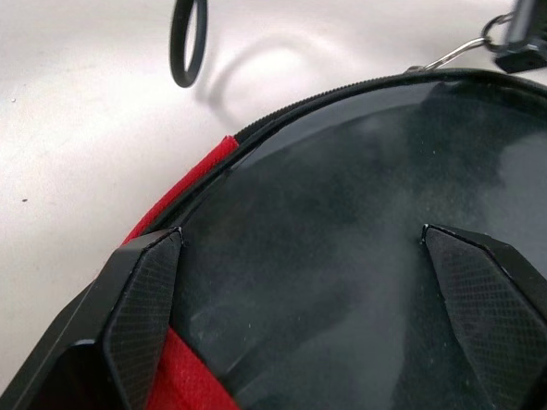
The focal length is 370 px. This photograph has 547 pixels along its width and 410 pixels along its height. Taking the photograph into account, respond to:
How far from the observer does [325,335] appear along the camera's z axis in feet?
0.296

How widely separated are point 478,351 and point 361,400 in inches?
1.09

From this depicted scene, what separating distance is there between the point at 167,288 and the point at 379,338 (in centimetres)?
5.3

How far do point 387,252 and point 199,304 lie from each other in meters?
0.054

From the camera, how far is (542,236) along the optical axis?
0.109 meters

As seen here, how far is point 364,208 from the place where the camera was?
11.0 centimetres

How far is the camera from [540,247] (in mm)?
108

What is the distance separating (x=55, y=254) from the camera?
10.2 cm

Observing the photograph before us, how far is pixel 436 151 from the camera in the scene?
0.401 ft

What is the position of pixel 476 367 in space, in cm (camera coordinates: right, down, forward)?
(4.2, 3.4, 7.6)

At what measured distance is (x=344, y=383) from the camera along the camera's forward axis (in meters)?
0.085

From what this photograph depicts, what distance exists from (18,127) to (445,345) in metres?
0.152

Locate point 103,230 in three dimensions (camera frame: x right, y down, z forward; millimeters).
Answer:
(-51, 8, 108)

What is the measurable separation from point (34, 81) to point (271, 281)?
12.5cm

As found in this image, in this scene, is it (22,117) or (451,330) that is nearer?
(451,330)

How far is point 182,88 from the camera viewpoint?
0.466 ft

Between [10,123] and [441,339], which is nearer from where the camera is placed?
[441,339]

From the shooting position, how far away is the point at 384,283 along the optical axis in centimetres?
9.9

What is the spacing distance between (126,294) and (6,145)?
94 millimetres

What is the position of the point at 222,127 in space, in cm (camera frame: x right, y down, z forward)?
(-1.9, -2.9, 13.4)
